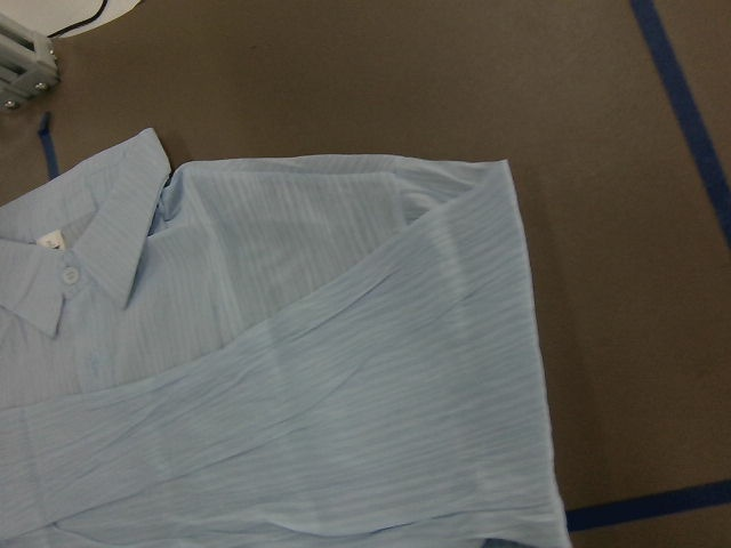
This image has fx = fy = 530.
Question: How far away does the spot at x=291, y=425 sit from the point where this was shot?
Answer: Approx. 30.9 centimetres.

Question: I need to know if the spot at x=302, y=514 is closer than 59 centimetres to the camera. Reply YES or NO.
Answer: YES.

Question: Tell me if the spot at x=439, y=129 is farther away than the spot at x=46, y=396. Reply YES or NO.
Answer: NO.

Question: Depth reading at the spot at x=511, y=125?
Answer: Approx. 28.8 centimetres.

Question: What is the distance between the camera and the spot at x=239, y=204?
Answer: Approx. 33.8 centimetres.

Question: Where along the depth axis is the spot at x=168, y=79, counting from the camera?
Answer: Approx. 37.4 centimetres.

